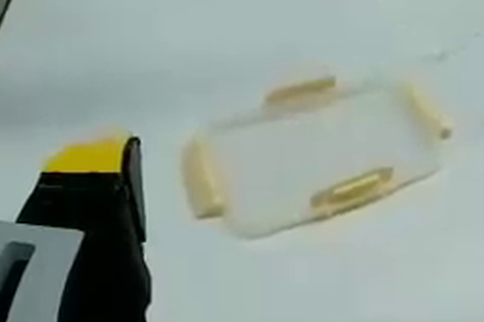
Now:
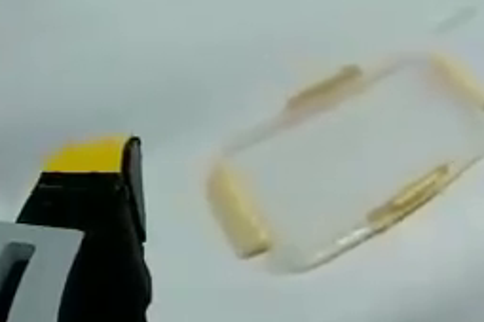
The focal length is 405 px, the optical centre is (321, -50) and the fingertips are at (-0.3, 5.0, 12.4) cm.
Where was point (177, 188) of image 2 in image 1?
[158, 154]
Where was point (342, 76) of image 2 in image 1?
[318, 84]
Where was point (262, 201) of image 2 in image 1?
[226, 175]
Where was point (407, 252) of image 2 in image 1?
[346, 240]
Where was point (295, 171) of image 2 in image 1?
[260, 156]
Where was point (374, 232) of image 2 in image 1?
[317, 217]
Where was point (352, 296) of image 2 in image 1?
[284, 268]
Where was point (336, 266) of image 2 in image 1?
[280, 240]
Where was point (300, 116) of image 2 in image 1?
[277, 113]
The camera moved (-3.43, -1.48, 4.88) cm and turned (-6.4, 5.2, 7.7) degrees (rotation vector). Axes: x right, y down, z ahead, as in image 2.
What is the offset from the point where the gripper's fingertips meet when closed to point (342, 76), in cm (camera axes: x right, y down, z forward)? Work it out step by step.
Same point in image 1: (318, 84)
Lens distortion: small
Without the rotation = (318, 84) rotated by (6.4, -5.2, -7.7) degrees = (296, 37)
Disparity in x = 296 − 342 = -46 px
Pixels from centre = 296 − 321 = -25 px
Depth = (focal length × move right − pixels from centre × move ahead) / disparity = (405 × (-3.43) − (-25) × 4.88) / (-46) = (-1389.15 − (-122)) / (-46) = -1267.15 / (-46) = 27.5 cm
Right of the camera ≈ 1.5 cm
Down from the camera ≈ 8.9 cm
From the fingertips = (right, down, depth) − fingertips = (1.5, 8.9, 27.5) − (-0.3, 5.0, 12.4) = (1.8, 3.9, 15.1) cm
Between the fingers? no
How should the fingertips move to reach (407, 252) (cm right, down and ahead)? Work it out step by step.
Same point in image 1: (346, 240)
Lens distortion: too large to triangulate
Depth ≈ 18.6 cm
Right of the camera ≈ 5.1 cm
Down from the camera ≈ 17.9 cm
From the fingertips = (right, down, depth) − fingertips = (5.1, 17.9, 18.6) − (-0.3, 5.0, 12.4) = (5.4, 12.9, 6.2) cm
Between the fingers? no
